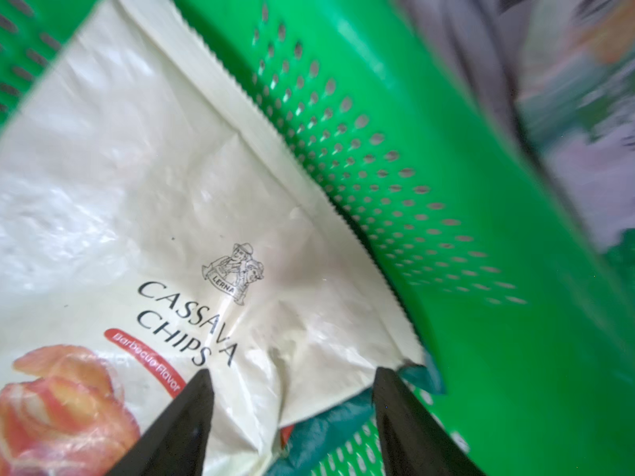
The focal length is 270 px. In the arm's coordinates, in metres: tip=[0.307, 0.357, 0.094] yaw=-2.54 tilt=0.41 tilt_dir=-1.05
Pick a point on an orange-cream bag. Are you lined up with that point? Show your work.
Orange-cream bag: at (137, 250)
Going straight down, the gripper lands at: (294, 330)
Offset right in the picture ≈ -0.065 m
Offset up in the picture ≈ 0.042 m
Picture right, in the arm's axes = (cos(yaw), sin(yaw)) = (cos(-2.54), sin(-2.54)) = (-0.824, -0.566)
Picture up, in the arm's axes = (-sin(yaw), cos(yaw)) = (0.566, -0.824)
Move = offset right × picture right + offset up × picture up = -0.065 × (-0.824, -0.566) + 0.042 × (0.566, -0.824) = (0.077, 0.002) m
Target = tip + move = (0.307, 0.357) + (0.077, 0.002) = (0.384, 0.359) m
Distance to move = √(0.077² + 0.002²) = 0.077 m
Lined up (within 0.02 m)? 0.077 ≥ 0.02, so no
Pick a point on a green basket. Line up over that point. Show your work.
Green basket: at (528, 326)
Going straight down, the gripper lands at: (294, 330)
Offset right in the picture ≈ 0.084 m
Offset up in the picture ≈ 0.019 m
Picture right, in the arm's axes = (cos(yaw), sin(yaw)) = (cos(-2.54), sin(-2.54)) = (-0.824, -0.566)
Picture up, in the arm's axes = (-sin(yaw), cos(yaw)) = (0.566, -0.824)
Move = offset right × picture right + offset up × picture up = 0.084 × (-0.824, -0.566) + 0.019 × (0.566, -0.824) = (-0.058, -0.063) m
Target = tip + move = (0.307, 0.357) + (-0.058, -0.063) = (0.249, 0.294) m
Distance to move = √((-0.058)² + (-0.063)²) = 0.086 m
Lined up to begin with (within 0.02 m)? 0.086 ≥ 0.02, so no
